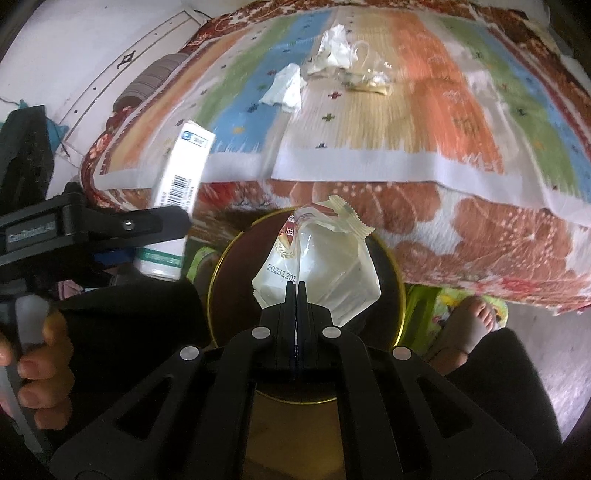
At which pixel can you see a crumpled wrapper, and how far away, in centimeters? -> [332, 52], 27.0 cm
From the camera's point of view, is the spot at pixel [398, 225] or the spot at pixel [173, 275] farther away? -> the spot at pixel [398, 225]
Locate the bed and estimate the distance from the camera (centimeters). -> [406, 122], 23.0 cm
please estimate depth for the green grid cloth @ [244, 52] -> not visible
